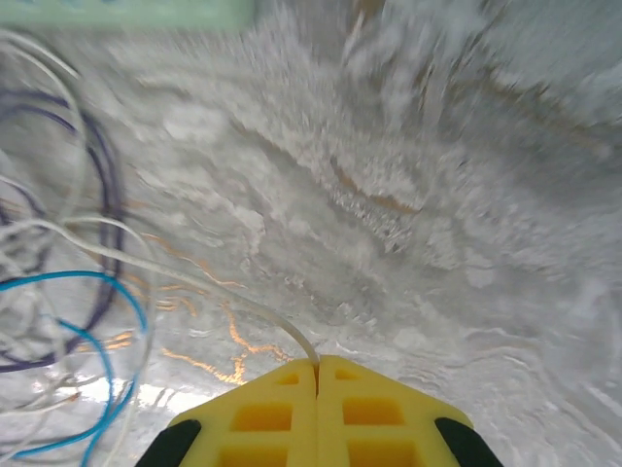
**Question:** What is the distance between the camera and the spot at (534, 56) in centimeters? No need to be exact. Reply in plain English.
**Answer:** I'd estimate 15 centimetres.

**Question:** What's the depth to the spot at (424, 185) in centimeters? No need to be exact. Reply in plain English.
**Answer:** Around 15 centimetres.

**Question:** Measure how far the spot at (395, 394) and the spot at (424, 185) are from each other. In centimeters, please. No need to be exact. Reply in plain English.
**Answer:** Estimated: 10 centimetres.

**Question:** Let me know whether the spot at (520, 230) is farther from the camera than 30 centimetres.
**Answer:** No.

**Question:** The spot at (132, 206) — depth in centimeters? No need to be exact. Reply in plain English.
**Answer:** Depth: 15 centimetres.

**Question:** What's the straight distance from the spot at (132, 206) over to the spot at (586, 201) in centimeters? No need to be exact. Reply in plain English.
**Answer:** It comes to 18 centimetres.

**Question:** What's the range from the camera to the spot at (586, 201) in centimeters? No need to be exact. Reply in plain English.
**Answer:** Depth: 15 centimetres.

